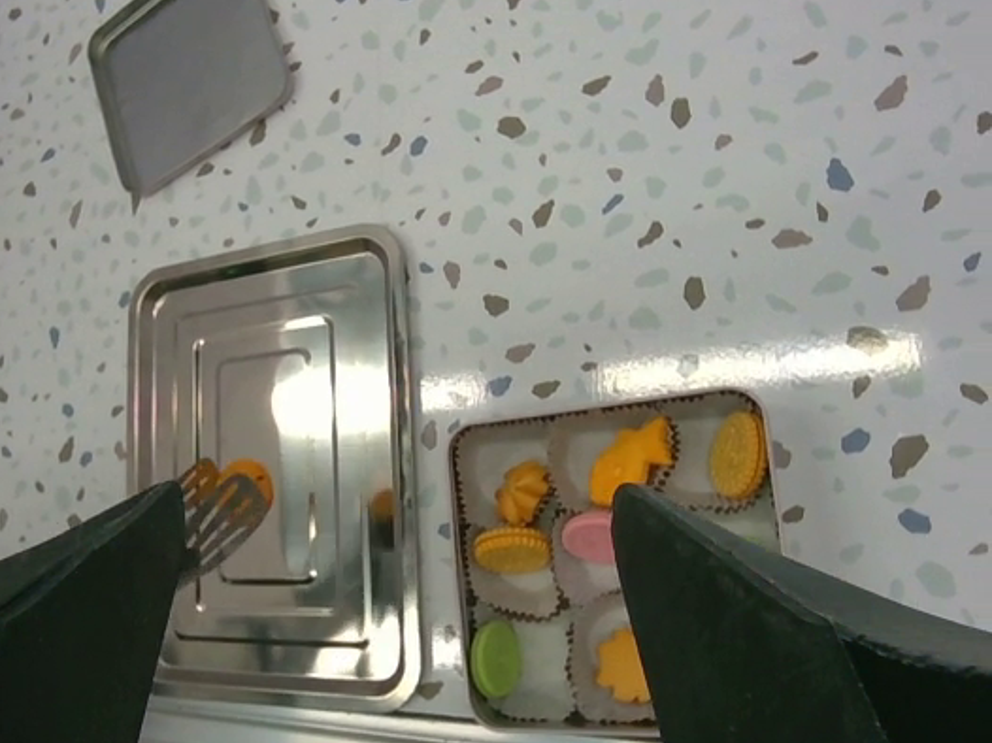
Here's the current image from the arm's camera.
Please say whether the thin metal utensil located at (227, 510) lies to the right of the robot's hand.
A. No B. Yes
A
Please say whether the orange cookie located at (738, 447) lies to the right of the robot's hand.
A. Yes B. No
A
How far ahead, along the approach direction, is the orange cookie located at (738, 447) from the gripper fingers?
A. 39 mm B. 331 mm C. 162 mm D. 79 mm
C
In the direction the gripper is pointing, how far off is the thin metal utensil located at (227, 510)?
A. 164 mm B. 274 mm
A
